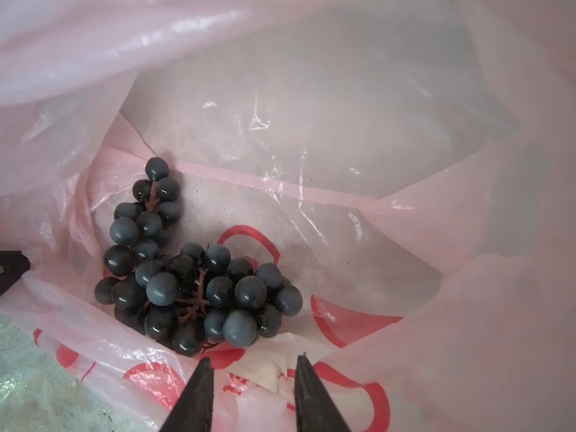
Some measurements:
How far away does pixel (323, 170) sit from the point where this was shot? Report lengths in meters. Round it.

0.20 m

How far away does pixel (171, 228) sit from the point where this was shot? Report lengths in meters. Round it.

0.20 m

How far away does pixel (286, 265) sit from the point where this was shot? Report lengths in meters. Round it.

0.19 m

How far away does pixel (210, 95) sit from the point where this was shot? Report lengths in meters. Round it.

0.22 m

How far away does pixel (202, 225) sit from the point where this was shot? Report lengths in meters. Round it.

0.20 m

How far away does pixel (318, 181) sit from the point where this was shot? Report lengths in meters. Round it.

0.20 m

